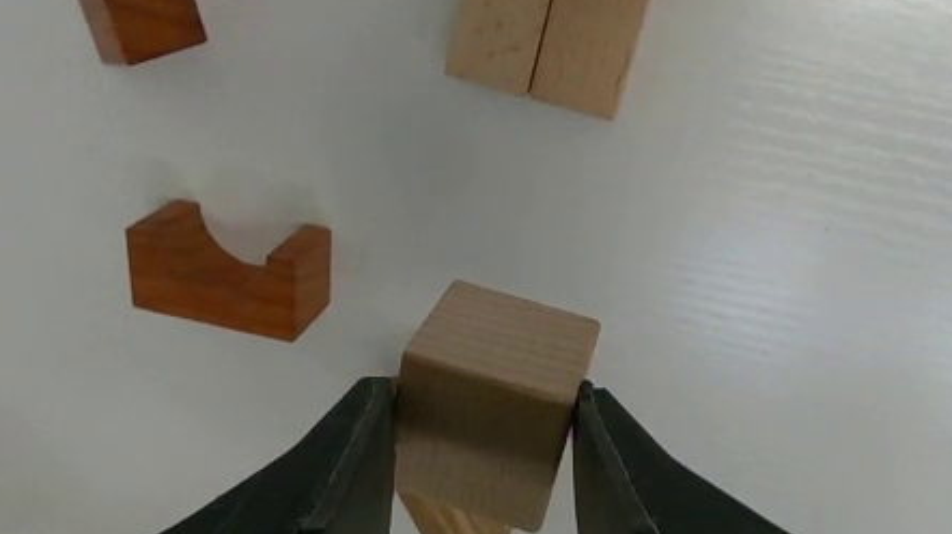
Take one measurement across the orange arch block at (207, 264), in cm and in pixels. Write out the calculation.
Physical size ≈ 6.6 cm
Edge pixels: (127, 249), (328, 288)
Size in pixels = √((328 - 127)² + (288 - 249)²) = 205 px
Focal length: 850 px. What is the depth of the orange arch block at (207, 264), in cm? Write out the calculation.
Distance from the camera = focal length · physical size / size in pixels = 850 · 6.6 / 205 = 27.4 cm
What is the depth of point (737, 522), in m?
0.08
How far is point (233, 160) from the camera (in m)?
0.29
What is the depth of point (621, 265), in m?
0.27
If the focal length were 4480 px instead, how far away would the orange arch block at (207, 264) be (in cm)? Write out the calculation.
Distance from the camera = focal length · physical size / size in pixels = 4480 · 6.6 / 205 = 144.2 cm
